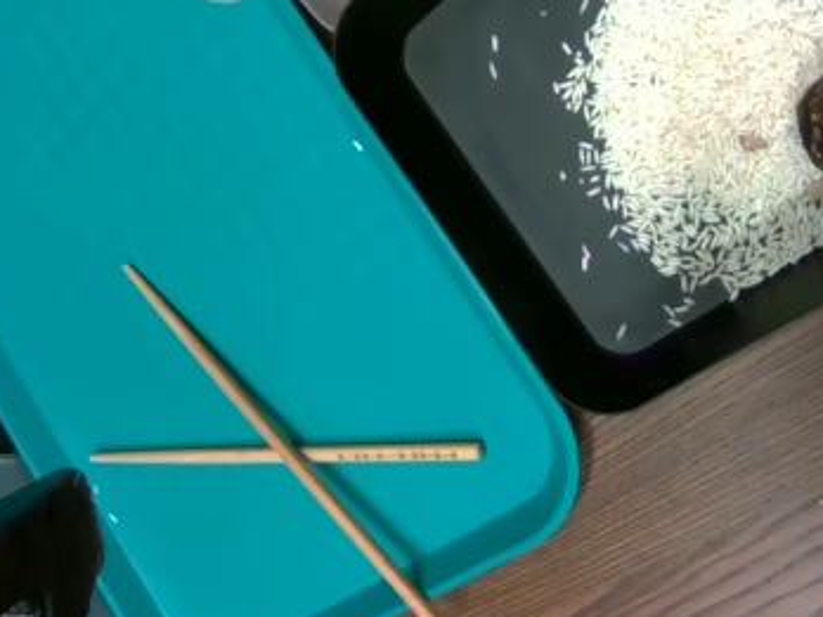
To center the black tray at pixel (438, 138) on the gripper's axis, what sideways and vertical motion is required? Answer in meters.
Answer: left: 0.011 m, down: 0.028 m
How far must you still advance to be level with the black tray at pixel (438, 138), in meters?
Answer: ~0.243 m
